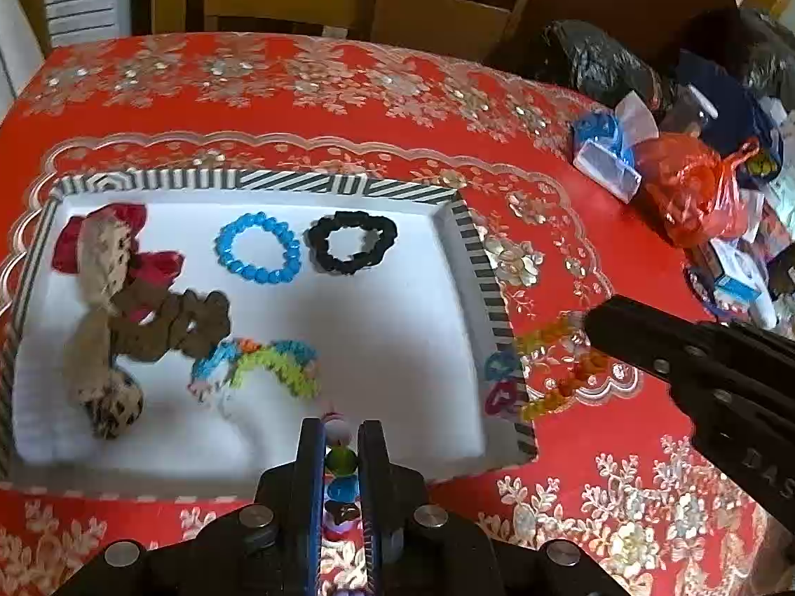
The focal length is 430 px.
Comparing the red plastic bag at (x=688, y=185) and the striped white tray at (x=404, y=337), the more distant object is the red plastic bag.
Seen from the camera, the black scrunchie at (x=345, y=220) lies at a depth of 329 mm.
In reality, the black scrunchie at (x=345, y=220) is 67 mm wide.
